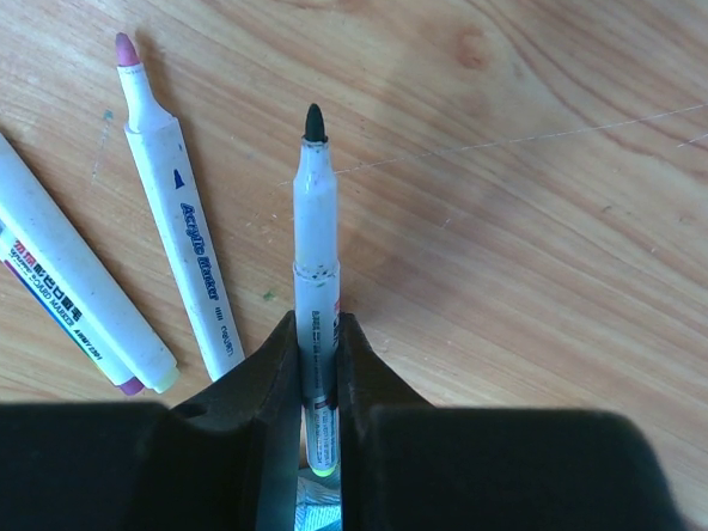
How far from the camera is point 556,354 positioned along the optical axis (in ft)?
0.529

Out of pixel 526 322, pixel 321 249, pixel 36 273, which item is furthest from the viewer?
pixel 526 322

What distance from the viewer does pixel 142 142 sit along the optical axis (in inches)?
4.22

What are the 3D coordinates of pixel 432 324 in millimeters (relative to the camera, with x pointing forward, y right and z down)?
(153, 26, 19)

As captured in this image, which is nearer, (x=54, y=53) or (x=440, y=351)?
(x=54, y=53)

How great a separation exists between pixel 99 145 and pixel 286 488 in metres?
0.095

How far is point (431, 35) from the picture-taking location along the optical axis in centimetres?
10.2

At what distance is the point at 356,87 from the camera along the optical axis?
0.108m

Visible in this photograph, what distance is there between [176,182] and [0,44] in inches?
1.89

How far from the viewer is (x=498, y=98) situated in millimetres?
110

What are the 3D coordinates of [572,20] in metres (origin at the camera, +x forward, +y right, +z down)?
(0.100, 0.047, -0.052)

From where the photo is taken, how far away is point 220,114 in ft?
0.368

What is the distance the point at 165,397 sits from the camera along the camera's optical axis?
0.173 meters

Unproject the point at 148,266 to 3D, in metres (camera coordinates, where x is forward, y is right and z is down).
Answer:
(0.140, -0.062, 0.000)

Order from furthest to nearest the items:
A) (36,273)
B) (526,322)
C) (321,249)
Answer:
(526,322) > (36,273) > (321,249)

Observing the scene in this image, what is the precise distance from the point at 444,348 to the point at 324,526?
0.306 ft

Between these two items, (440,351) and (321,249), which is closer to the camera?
(321,249)

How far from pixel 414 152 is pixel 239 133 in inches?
1.73

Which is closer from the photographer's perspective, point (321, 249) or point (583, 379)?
point (321, 249)

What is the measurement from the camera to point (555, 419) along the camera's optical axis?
0.034m

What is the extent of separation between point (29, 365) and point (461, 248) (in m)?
0.160

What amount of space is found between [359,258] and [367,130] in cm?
3.9

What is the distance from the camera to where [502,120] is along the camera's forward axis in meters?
0.113
